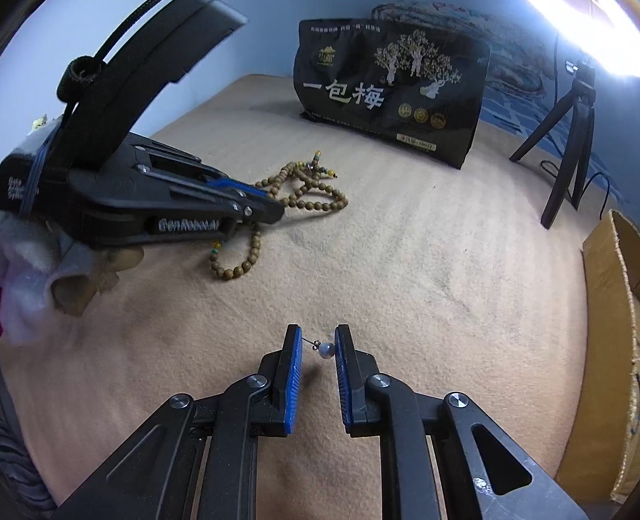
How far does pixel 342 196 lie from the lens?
20.6cm

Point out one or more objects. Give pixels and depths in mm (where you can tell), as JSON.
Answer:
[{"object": "small pearl stud earring", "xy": [326, 350], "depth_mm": 116}, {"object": "white sleeve", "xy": [29, 273]}, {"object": "dark tripod", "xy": [572, 149]}, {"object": "cardboard box", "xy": [614, 343]}, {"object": "black printed bag", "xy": [390, 99], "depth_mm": 236}]

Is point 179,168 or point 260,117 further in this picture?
point 260,117

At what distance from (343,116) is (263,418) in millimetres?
316

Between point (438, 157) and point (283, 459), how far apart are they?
0.301m

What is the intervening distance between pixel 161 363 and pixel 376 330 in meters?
0.138

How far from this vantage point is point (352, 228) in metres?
0.189

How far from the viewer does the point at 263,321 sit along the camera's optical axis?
0.487ft

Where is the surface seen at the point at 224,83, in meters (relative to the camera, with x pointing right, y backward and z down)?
(-0.208, -0.435, -0.389)

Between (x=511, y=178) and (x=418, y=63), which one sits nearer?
(x=418, y=63)

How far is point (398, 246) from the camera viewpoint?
0.582 feet

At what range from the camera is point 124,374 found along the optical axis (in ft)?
0.412

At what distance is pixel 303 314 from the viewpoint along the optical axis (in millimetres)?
150

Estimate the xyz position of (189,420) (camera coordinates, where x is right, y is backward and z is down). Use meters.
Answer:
(-0.037, -0.054, 0.045)

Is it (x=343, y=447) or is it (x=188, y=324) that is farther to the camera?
(x=188, y=324)

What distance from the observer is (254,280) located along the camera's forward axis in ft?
0.546

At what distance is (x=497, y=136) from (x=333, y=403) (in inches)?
17.10

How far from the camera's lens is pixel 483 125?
32.3 centimetres
